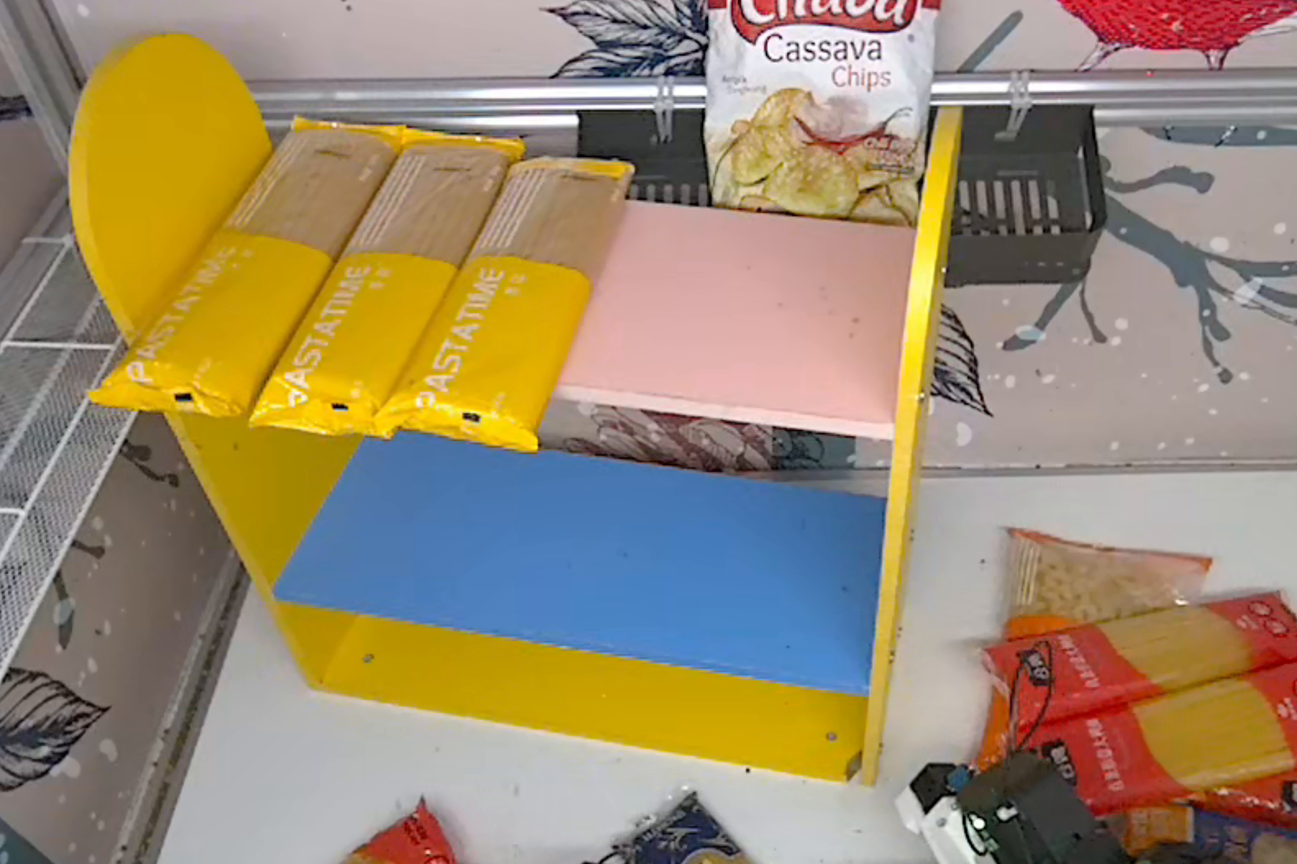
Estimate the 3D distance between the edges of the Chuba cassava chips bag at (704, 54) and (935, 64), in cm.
17.0
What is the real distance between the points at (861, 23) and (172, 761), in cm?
85.8
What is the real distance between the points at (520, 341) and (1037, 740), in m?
0.524
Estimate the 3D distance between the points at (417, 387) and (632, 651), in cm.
29.0
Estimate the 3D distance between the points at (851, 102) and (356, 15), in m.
0.391
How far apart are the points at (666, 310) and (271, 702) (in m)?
0.556
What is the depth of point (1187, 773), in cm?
95.0
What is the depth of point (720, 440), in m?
1.259
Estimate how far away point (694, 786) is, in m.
0.998
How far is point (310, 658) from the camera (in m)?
1.063
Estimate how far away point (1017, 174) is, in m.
0.966
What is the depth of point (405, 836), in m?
0.927
